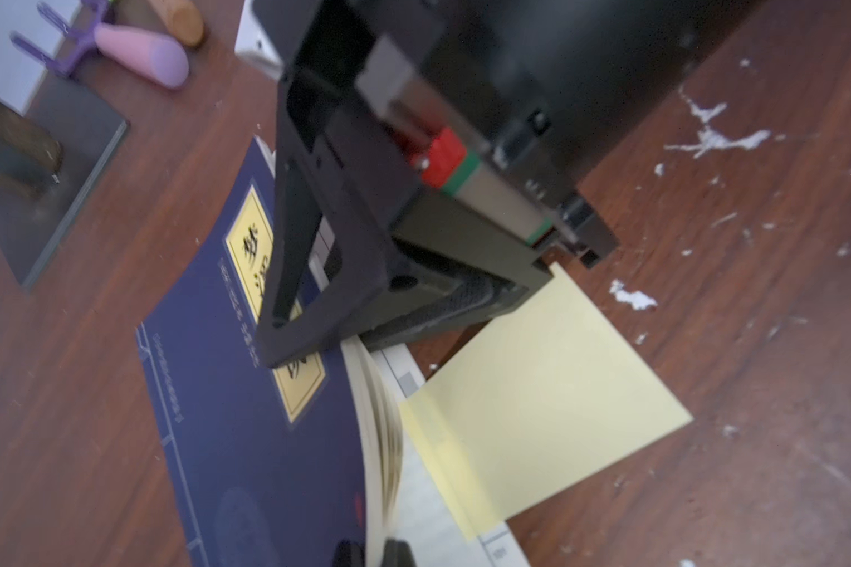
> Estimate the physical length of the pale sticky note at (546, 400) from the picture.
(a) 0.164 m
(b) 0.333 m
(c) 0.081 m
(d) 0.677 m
(c) 0.081 m
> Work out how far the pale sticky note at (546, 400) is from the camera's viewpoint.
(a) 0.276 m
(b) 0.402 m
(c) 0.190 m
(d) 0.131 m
(d) 0.131 m
